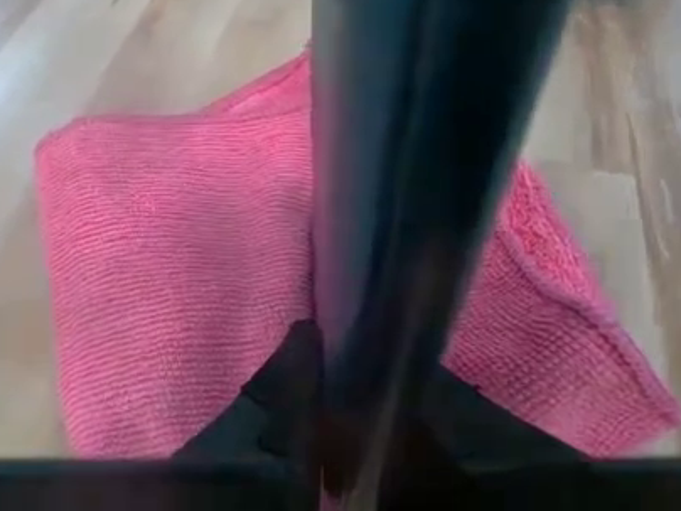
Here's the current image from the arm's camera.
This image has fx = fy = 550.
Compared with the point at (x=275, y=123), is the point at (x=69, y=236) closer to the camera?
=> yes
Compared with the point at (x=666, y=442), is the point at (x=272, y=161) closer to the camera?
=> no
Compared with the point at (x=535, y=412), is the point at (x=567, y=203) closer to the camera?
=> no
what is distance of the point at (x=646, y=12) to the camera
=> Somewhere near 23.6 centimeters.
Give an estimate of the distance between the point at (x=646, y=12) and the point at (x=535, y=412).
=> Approximately 18.7 centimeters.
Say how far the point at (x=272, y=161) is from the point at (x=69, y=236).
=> It comes to 7.1 centimeters.
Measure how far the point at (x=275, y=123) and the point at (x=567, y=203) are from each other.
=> 10.3 centimeters
